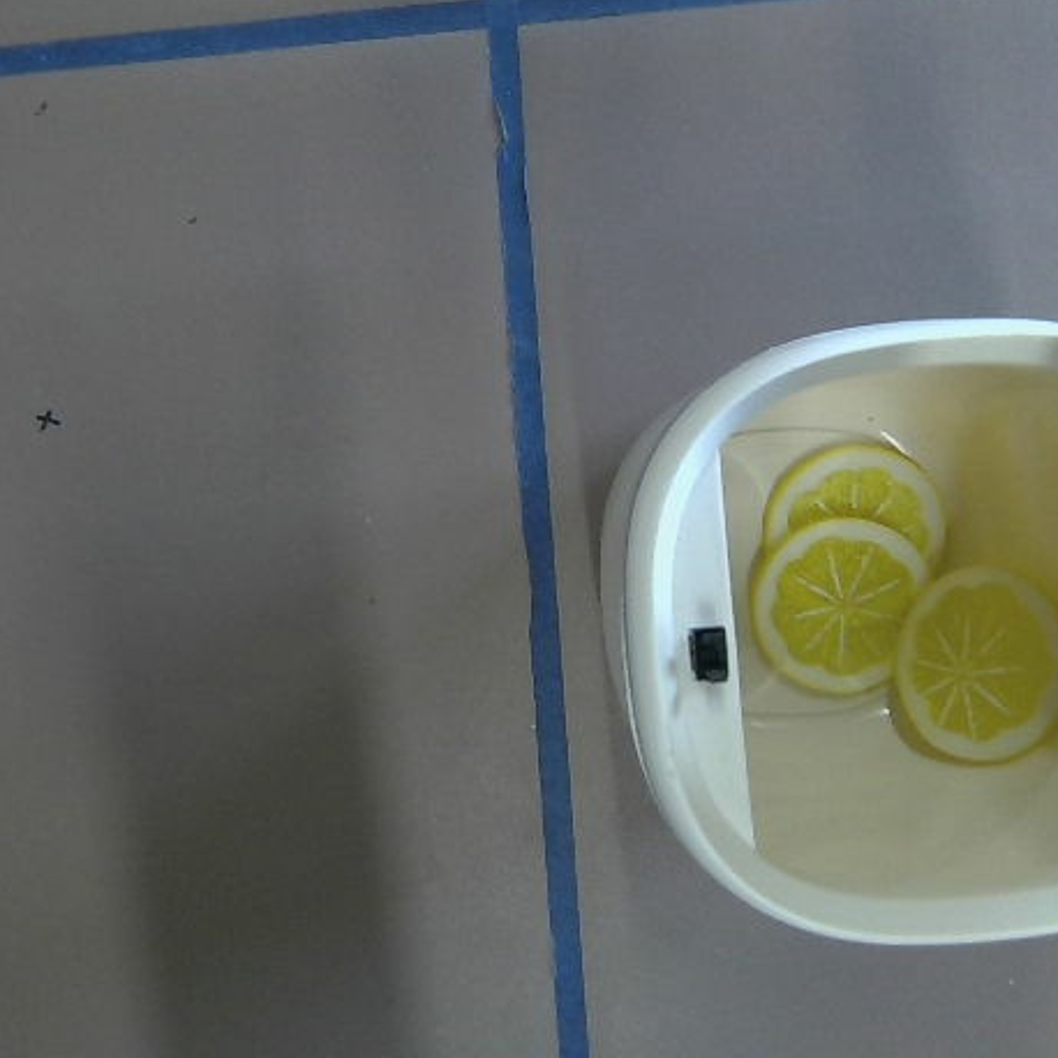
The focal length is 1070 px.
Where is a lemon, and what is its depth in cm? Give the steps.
Location: (837, 585)
Edge pixels: (799, 685), (862, 521)
Span in the image = √((862 - 799)² + (685 - 521)²) = 176 px
Real span ≈ 5.8 cm
Distance from the camera = focal length × real span / span in the image = 1070 × 5.8 / 176 = 35.3 cm
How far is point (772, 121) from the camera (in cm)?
35.7
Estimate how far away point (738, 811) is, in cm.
23.5
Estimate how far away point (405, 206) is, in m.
0.36
